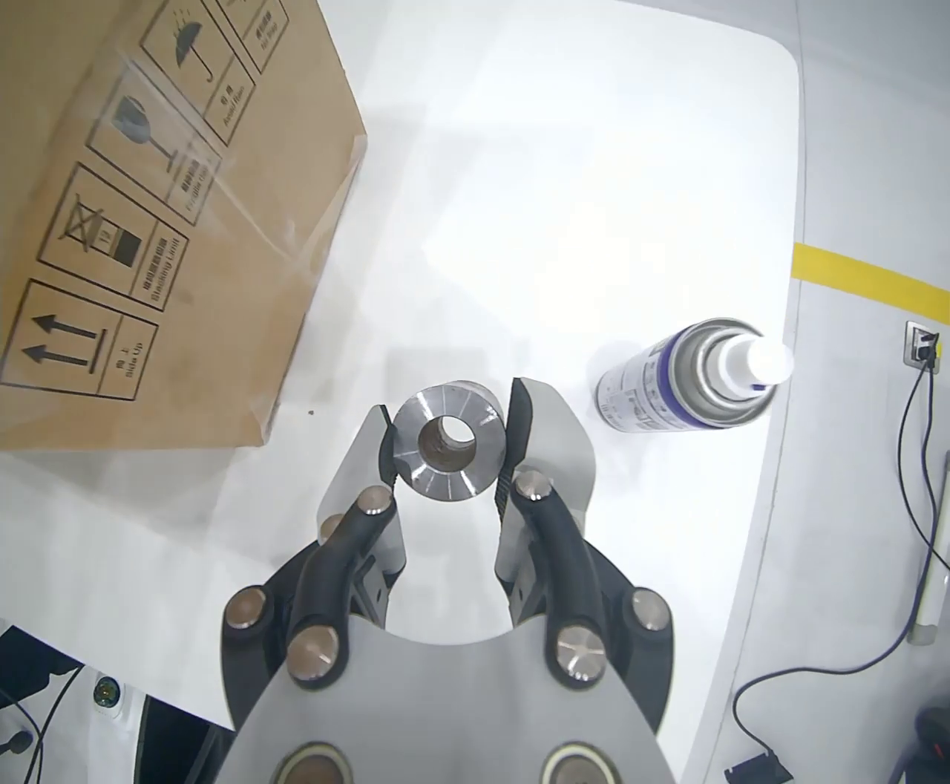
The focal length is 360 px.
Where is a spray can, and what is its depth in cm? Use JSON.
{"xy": [714, 374], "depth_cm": 12.8}
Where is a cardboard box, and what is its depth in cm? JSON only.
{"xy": [182, 148], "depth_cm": 12.7}
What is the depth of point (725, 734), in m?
0.738
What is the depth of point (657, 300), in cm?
23.4
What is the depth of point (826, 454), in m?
0.780
